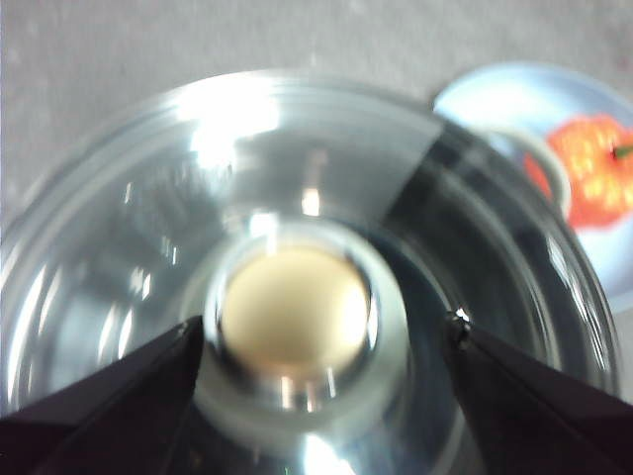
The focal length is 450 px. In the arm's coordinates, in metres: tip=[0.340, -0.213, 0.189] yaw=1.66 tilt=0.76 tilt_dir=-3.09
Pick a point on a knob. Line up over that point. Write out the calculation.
Knob: at (296, 309)
Going straight down, the gripper lands at: (323, 328)
Gap right in the image ≈ -0.008 m
Gap up in the image ≈ 0.002 m
Image right, in the arm's axes = (cos(yaw), sin(yaw)) = (cos(1.66), sin(1.66)) = (-0.089, 0.996)
Image up, in the arm's axes = (-sin(yaw), cos(yaw)) = (-0.996, -0.089)
Move = gap right × image right + gap up × image up = -0.008 × (-0.089, 0.996) + 0.002 × (-0.996, -0.089) = (-0.001, -0.008) m
New position = tip + move = (0.340, -0.213) + (-0.001, -0.008) = (0.339, -0.221) m
Distance to move = √((-0.001)² + (-0.008)²) = 0.008 m
Lined up already (within 0.02 m)? 0.008 < 0.02, so yes
